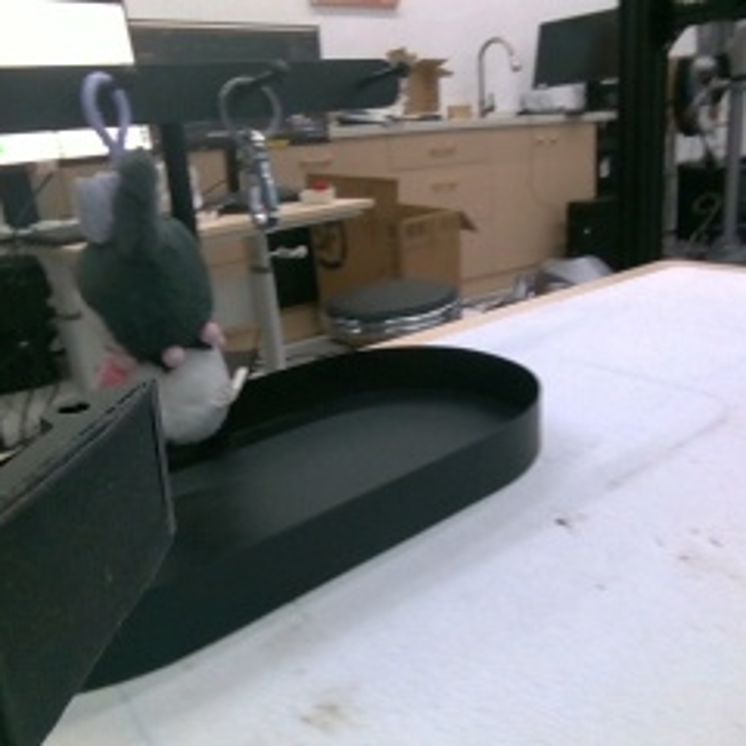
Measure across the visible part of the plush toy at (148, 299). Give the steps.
Actual size ≈ 12.8 cm
Edge pixels: (118, 165), (181, 444)
Apparent size = √((181 - 118)² + (444 - 165)²) = 286 px
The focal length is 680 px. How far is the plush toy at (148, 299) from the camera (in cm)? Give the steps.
Depth = focal length × actual size / apparent size = 680 × 12.8 / 286 = 30.4 cm
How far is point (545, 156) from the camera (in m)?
3.555
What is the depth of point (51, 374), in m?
2.642
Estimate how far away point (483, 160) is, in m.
3.320
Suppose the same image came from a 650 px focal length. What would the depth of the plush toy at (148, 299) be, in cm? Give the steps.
Depth = focal length × actual size / apparent size = 650 × 12.8 / 286 = 29.1 cm
